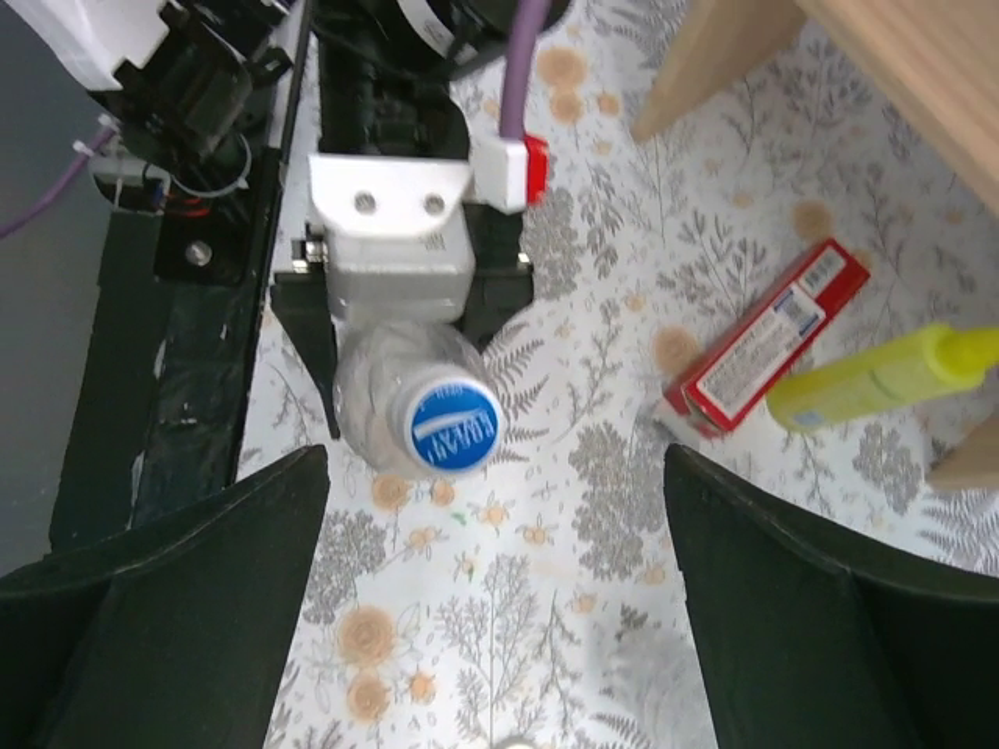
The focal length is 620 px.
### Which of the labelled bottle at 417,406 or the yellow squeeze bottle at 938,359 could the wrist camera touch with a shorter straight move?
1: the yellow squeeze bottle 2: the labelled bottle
2: the labelled bottle

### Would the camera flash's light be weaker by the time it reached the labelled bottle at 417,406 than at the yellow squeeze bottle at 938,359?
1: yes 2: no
2: no

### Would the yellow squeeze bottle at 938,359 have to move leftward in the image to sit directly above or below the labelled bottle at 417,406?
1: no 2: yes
2: yes

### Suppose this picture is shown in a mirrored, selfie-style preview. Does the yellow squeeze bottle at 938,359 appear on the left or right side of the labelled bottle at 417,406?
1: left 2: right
1: left

